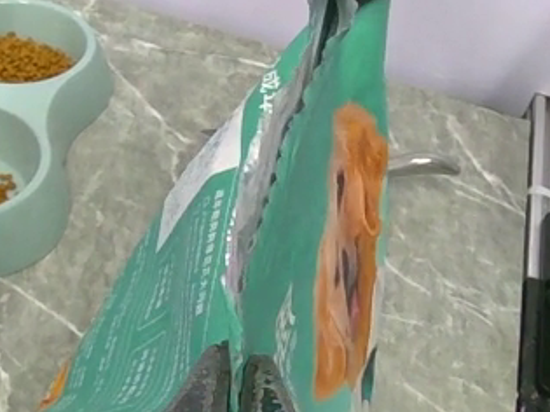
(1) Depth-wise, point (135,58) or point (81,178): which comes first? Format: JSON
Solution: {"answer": "point (81,178)"}
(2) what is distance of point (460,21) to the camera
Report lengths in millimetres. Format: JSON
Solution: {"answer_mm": 801}
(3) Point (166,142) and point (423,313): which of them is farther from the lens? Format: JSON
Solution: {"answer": "point (166,142)"}
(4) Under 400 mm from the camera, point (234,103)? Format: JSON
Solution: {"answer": false}
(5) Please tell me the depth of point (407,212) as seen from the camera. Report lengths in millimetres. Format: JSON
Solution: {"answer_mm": 679}
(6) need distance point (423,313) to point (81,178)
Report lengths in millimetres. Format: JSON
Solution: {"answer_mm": 307}
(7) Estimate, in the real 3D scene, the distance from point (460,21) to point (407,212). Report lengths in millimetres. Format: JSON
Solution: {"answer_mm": 241}
